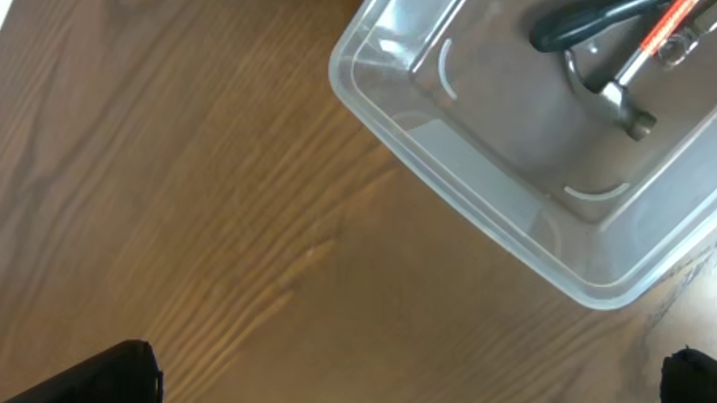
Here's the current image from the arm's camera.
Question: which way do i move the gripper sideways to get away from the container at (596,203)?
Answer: Left.

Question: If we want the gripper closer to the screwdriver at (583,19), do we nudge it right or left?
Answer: Right.

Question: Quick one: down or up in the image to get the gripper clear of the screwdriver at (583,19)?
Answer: Down.

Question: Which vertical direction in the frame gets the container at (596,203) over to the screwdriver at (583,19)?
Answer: Up.

